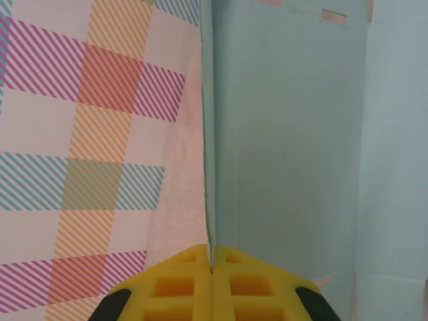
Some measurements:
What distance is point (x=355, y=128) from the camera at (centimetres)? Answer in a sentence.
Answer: The estimated depth of point (x=355, y=128) from the camera is 14.2 centimetres.
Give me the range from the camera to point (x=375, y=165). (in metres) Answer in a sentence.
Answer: The camera sees point (x=375, y=165) at a depth of 0.140 metres.
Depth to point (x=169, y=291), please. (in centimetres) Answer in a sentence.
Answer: The range from the camera to point (x=169, y=291) is 7.3 centimetres.
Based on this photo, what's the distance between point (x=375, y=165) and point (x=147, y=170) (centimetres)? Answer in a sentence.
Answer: The actual distance between point (x=375, y=165) and point (x=147, y=170) is close to 40.3 centimetres.
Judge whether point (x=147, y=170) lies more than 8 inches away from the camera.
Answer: Yep
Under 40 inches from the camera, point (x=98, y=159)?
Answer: Yep
